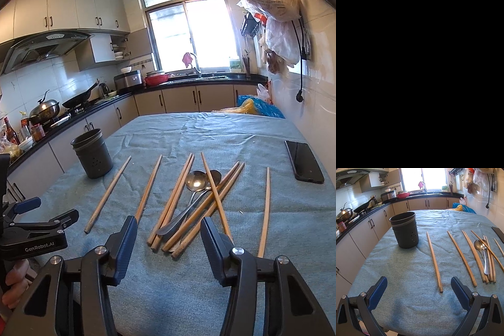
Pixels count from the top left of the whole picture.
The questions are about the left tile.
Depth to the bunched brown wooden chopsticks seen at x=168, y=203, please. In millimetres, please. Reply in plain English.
The distance between the lens and the bunched brown wooden chopsticks seen at x=168, y=203 is 251 millimetres.
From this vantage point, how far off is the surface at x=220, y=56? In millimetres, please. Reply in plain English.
In camera coordinates, the surface at x=220, y=56 has a depth of 1590 millimetres.
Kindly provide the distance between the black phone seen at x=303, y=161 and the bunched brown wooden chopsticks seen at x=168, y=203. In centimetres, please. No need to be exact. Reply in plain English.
distance from the black phone seen at x=303, y=161 to the bunched brown wooden chopsticks seen at x=168, y=203 is roughly 32 centimetres
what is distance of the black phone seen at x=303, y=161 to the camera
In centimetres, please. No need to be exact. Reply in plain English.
From the lens, the black phone seen at x=303, y=161 is about 26 centimetres away.
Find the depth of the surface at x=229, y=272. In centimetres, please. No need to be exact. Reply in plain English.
The distance between the lens and the surface at x=229, y=272 is 6 centimetres.
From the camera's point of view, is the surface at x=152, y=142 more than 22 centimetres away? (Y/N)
Y
